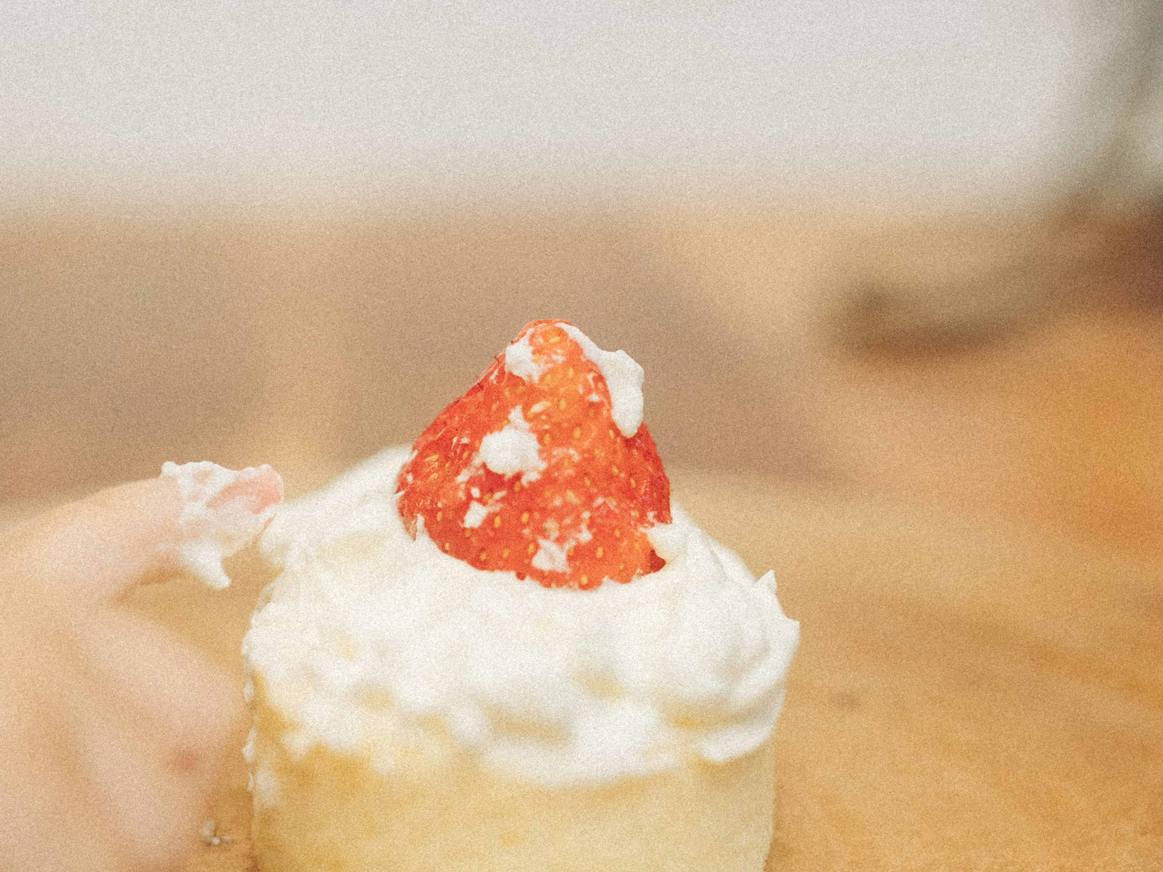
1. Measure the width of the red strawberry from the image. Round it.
Roughly 3 cm.
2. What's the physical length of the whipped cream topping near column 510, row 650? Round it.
Roughly 6 cm.
